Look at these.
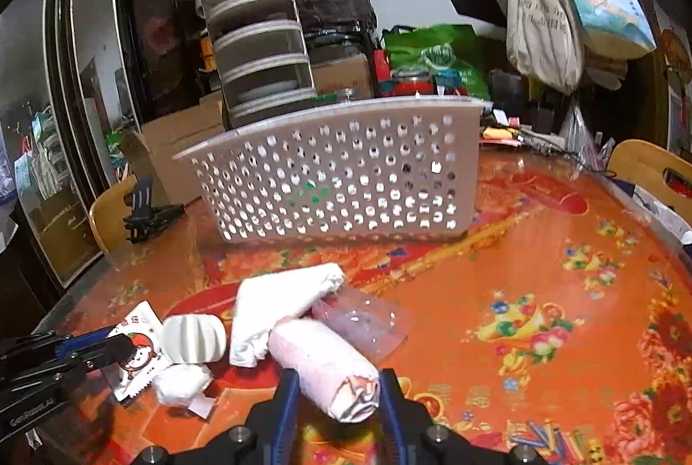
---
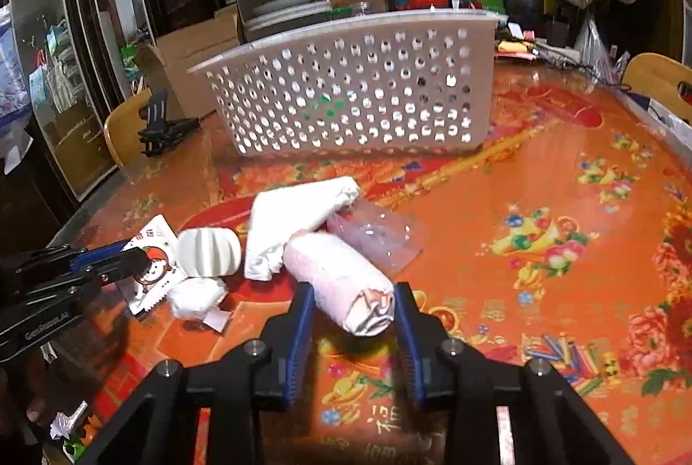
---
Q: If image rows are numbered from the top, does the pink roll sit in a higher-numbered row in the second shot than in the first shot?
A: no
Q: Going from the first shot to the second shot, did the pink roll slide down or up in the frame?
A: up
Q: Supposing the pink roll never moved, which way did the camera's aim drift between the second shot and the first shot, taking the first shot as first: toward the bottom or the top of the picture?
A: the bottom
